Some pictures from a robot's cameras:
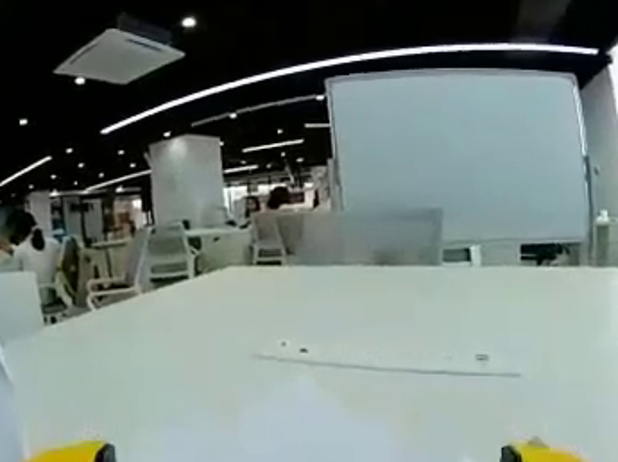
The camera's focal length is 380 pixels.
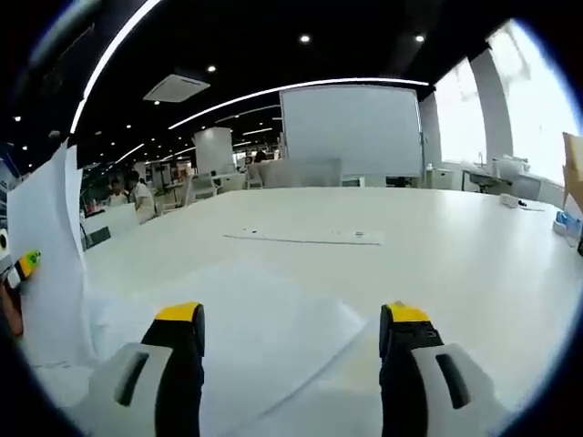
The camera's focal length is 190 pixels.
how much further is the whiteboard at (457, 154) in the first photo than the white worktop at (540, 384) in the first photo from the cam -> The whiteboard at (457, 154) in the first photo sits 88.1 centimetres further back.
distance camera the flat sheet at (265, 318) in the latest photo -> The depth is 16.2 centimetres.
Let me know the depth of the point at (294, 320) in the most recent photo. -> I'd estimate 15.7 centimetres.
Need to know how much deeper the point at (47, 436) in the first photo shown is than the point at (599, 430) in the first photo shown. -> Roughly 4.7 centimetres.
